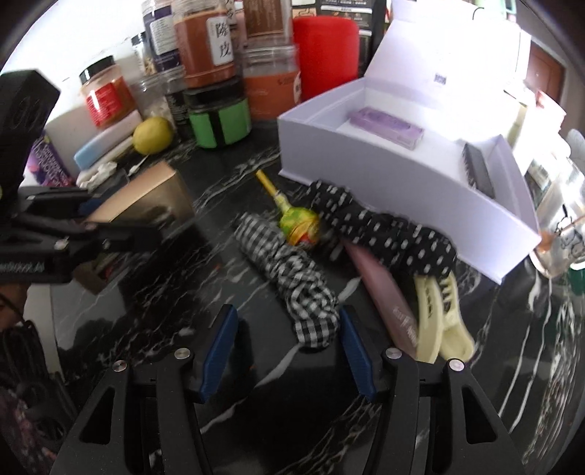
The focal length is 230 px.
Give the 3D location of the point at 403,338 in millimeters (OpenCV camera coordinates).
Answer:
(63, 48, 104)

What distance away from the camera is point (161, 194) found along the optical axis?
4.70 inches

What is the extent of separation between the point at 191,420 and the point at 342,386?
0.083m

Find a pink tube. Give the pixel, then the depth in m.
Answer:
[388,296], 0.117 m

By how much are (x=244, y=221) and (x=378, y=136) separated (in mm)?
202

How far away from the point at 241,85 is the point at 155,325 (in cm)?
24.4

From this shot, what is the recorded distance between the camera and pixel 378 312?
0.124 metres

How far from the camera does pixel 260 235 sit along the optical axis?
0.446 feet

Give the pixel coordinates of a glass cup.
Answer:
[563, 234]

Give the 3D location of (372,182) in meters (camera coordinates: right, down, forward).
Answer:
(0.061, -0.048, 0.149)

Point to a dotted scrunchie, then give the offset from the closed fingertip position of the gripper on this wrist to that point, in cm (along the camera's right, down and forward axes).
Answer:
(384,227), offset (5.2, -4.9, -1.5)

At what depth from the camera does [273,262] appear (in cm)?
12.4

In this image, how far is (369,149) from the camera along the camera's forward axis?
0.429ft

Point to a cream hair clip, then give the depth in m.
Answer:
(439, 314), 0.091 m

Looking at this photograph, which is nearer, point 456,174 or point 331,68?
point 456,174

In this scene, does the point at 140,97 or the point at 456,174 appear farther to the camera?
the point at 140,97

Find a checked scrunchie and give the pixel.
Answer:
[293, 270]

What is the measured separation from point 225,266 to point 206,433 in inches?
4.31

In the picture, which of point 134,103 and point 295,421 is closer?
point 295,421

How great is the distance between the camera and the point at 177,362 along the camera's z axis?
68 mm

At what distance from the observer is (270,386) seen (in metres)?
0.105

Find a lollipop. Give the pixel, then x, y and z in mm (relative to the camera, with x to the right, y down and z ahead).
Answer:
(298, 225), at (7, -15, 136)

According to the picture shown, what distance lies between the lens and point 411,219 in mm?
149
